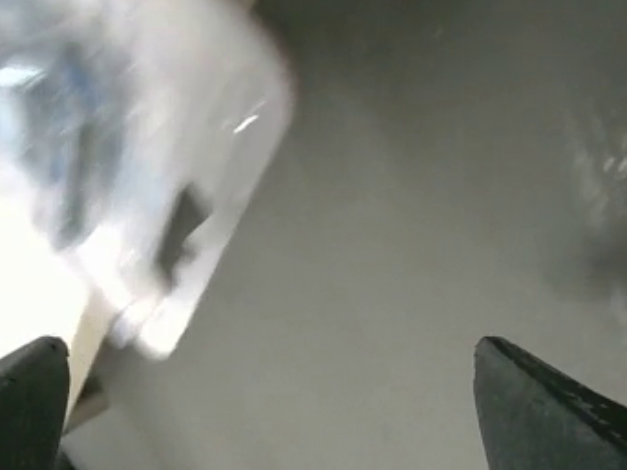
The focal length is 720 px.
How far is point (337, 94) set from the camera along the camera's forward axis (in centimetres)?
17.9

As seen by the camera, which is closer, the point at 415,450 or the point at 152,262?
the point at 152,262

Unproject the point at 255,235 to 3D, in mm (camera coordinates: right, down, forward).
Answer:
(-20, 0, 238)

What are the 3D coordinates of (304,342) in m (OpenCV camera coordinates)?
(-0.003, 0.037, 0.247)

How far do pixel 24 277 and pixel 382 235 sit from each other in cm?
12.3

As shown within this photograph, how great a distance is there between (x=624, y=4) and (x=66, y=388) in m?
0.125

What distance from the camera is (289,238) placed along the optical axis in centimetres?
22.4

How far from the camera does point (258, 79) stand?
0.097m

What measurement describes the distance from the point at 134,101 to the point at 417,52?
2.55 inches

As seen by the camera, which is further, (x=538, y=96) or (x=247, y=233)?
(x=247, y=233)

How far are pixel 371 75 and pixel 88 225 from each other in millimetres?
73

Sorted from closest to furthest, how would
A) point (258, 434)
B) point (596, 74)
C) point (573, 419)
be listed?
point (573, 419) < point (596, 74) < point (258, 434)

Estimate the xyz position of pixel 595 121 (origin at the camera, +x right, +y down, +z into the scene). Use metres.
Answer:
(0.052, -0.021, 0.133)

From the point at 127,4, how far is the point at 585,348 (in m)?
0.118

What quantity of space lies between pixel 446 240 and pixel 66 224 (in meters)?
0.088

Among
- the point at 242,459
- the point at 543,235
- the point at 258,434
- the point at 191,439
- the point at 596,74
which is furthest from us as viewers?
the point at 191,439

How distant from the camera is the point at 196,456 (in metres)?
0.386

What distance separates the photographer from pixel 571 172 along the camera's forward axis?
0.141m

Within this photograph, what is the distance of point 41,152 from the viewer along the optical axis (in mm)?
142

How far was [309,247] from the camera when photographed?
0.218 meters

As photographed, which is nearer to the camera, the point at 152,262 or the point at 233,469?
the point at 152,262

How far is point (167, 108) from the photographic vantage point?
0.115m

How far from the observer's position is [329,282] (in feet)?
0.717
